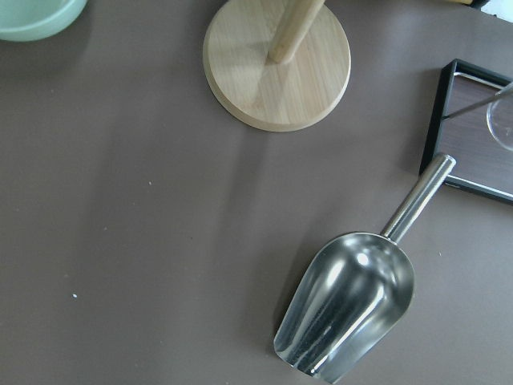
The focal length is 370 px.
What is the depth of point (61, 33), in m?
0.350
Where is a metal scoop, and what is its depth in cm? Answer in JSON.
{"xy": [355, 290], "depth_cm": 34.4}
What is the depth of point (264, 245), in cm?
35.9
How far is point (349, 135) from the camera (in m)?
0.383
